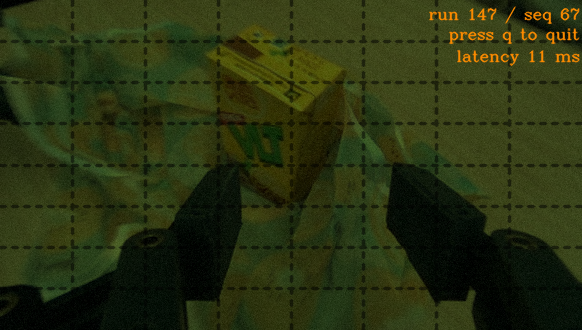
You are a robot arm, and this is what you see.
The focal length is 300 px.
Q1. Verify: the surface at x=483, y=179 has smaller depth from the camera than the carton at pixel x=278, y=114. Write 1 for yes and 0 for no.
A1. 0

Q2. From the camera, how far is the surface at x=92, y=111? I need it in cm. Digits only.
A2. 21.5

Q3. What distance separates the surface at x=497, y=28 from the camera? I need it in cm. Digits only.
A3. 38.8

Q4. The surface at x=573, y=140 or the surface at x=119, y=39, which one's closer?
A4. surface at x=119, y=39

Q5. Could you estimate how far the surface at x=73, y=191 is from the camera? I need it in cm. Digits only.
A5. 18.0

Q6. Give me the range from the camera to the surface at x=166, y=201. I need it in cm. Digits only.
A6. 20.1

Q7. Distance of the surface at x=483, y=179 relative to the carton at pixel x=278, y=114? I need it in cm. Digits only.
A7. 19.8

